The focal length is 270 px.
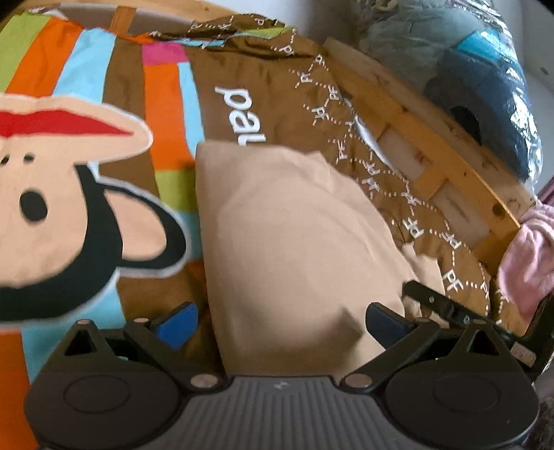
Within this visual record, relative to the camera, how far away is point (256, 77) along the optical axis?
0.464m

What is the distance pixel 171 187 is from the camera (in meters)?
0.277

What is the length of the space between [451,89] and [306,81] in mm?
303

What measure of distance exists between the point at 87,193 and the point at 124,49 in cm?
35.1

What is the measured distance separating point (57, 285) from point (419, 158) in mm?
628

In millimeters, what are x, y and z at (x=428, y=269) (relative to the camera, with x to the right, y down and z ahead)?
(198, 56, 302)

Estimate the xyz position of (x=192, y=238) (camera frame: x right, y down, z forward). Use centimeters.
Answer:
(-8.1, 1.2, 24.5)

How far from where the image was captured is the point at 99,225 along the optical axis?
19.5 cm

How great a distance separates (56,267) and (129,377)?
0.509ft

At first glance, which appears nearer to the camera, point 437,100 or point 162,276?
point 162,276

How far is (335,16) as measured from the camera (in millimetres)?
627

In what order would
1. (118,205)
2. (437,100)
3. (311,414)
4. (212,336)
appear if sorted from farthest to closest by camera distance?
(437,100) > (118,205) > (212,336) > (311,414)

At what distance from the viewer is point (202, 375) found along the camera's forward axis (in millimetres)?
60

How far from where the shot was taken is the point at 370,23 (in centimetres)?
47.5

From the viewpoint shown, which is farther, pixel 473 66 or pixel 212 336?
pixel 473 66

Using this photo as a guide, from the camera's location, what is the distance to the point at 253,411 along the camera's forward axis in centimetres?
4.7

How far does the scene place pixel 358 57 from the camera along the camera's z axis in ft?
1.954

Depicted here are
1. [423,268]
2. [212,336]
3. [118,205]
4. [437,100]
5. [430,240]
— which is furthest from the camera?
[437,100]

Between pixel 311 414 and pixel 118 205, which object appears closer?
pixel 311 414

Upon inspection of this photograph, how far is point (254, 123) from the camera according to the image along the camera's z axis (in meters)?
0.431

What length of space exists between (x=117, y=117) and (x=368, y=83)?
1.847 ft

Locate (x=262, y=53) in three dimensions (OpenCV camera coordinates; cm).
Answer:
(-3.3, -37.3, 48.7)

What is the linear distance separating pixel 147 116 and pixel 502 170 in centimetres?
63.7
